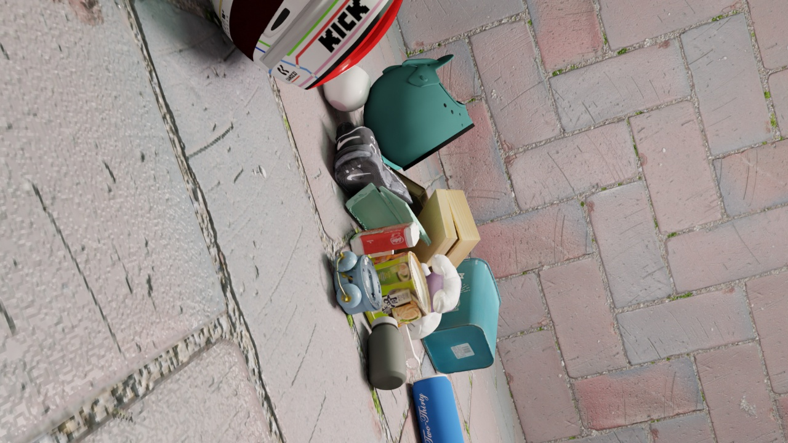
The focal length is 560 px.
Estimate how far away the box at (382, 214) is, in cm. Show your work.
Edge pixels: (345, 202), (430, 244)
Real size ≈ 18.0 cm
Size in the image = √((430 − 345)² + (244 − 202)²) = 95 px
Depth = focal length × real size ÷ size in the image = 560 × 18.0 ÷ 95 = 106.1 cm
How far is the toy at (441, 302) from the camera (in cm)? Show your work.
Edge pixels: (443, 255), (422, 338)
Real size ≈ 17.4 cm
Size in the image = √((443 − 422)² + (338 − 255)²) = 86 px
Depth = focal length × real size ÷ size in the image = 560 × 17.4 ÷ 86 = 113.3 cm
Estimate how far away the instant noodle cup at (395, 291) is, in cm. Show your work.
Edge pixels: (401, 252), (401, 323)
Real size ≈ 12.6 cm
Size in the image = 323 − 252 = 71 px
Depth = focal length × real size ÷ size in the image = 560 × 12.6 ÷ 71 = 99.4 cm
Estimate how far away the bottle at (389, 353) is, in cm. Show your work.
Edge pixels: (385, 316), (388, 390)
Real size ≈ 11.9 cm
Size in the image = √((388 − 385)² + (390 − 316)²) = 74 px
Depth = focal length × real size ÷ size in the image = 560 × 11.9 ÷ 74 = 90.1 cm
